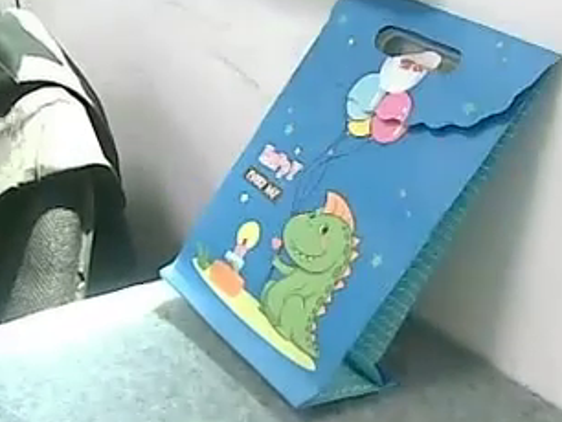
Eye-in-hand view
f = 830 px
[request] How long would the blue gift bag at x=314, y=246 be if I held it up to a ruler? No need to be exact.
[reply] 25 cm
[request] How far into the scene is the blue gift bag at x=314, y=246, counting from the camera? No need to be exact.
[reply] 54 cm
